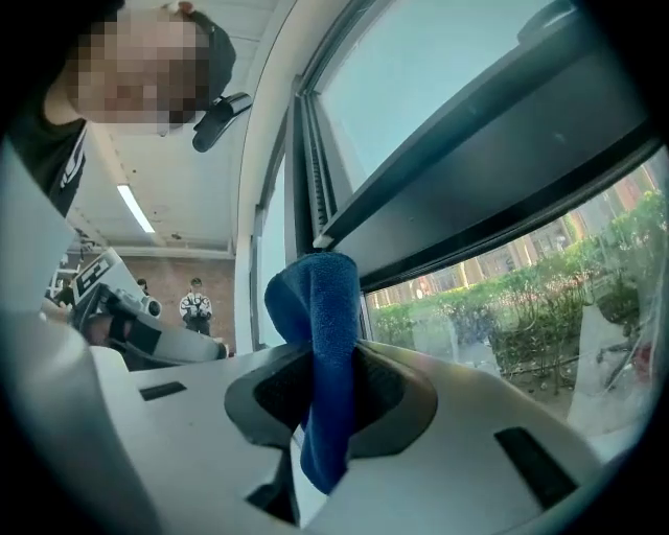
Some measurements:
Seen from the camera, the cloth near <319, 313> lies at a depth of 9.5 cm.
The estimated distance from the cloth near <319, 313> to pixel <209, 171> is 264.4 cm.
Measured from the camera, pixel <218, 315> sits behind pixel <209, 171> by 133.7 cm.
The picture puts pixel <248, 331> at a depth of 237.1 cm.
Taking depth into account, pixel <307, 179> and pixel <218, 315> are 391.5 cm apart.
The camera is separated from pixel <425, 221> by 13.0 cm.
